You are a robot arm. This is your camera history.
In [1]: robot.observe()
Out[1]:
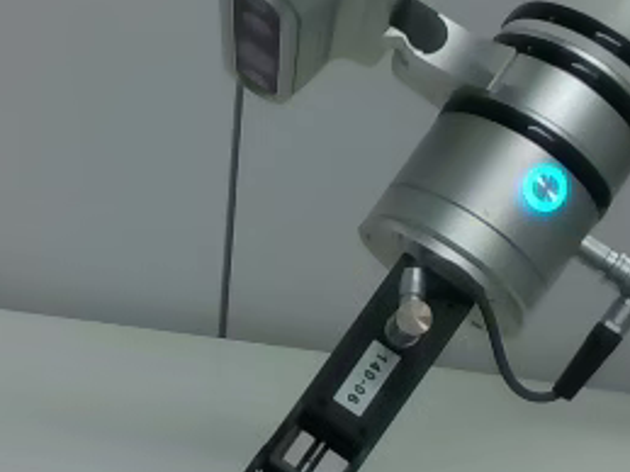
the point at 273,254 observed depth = 0.805 meters.
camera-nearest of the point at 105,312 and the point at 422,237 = The point at 422,237.
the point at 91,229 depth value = 0.814 meters.
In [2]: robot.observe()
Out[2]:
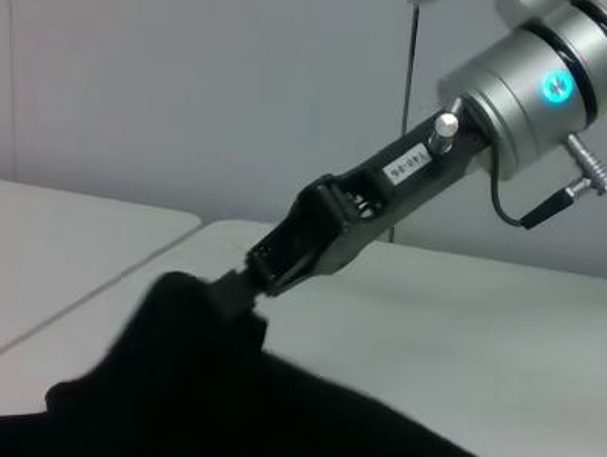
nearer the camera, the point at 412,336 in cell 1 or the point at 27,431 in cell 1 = The point at 412,336 in cell 1.
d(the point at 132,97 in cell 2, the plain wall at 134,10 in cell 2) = 0.076 meters.
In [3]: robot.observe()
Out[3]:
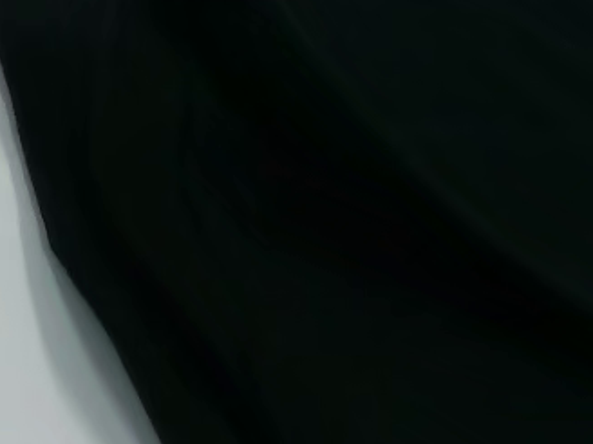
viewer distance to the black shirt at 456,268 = 0.292 meters.
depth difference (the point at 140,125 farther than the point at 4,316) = 0.051 meters.
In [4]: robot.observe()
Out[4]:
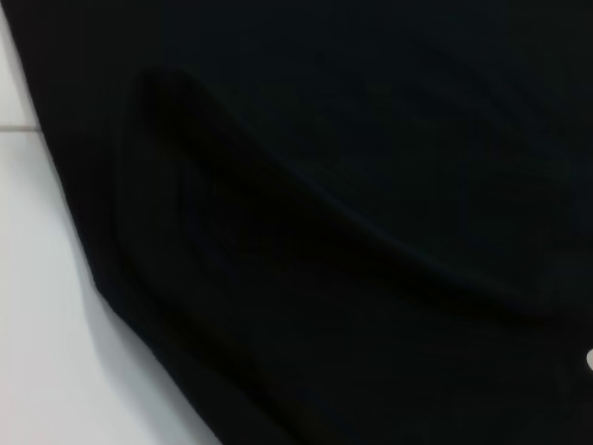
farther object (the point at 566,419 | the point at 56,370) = The point at 566,419.
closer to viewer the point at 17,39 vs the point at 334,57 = The point at 17,39.
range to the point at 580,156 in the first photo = 0.436 meters.
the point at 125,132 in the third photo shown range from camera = 0.275 meters.
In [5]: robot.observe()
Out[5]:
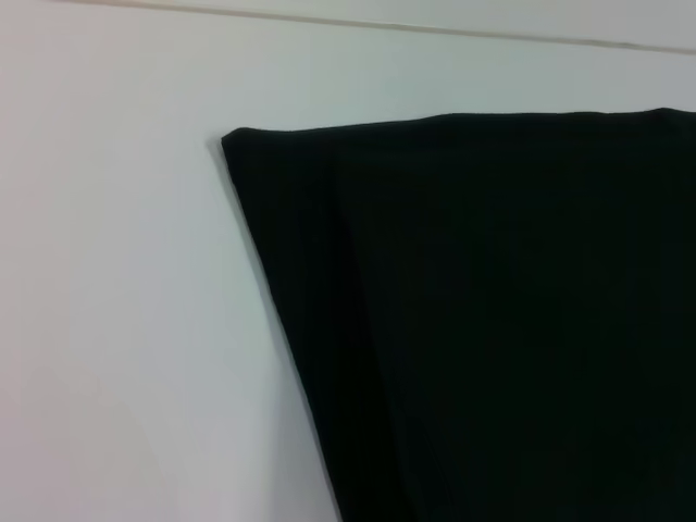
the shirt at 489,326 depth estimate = 0.251 meters.
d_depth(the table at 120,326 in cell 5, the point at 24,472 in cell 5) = 0.030 meters.
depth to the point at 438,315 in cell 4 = 0.277 meters.
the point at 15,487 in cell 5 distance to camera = 0.181 meters.
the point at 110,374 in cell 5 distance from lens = 0.205 meters.
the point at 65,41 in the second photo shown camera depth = 0.850 meters.
